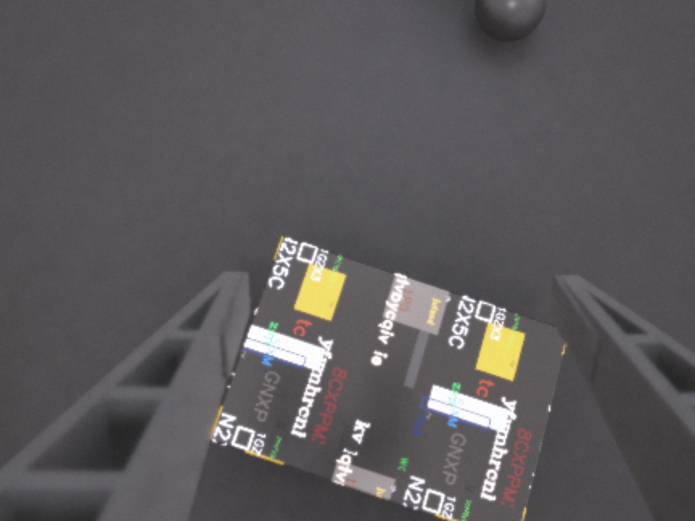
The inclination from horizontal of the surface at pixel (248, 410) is 0 deg.
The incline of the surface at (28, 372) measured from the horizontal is 0 deg.
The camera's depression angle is 78 deg.
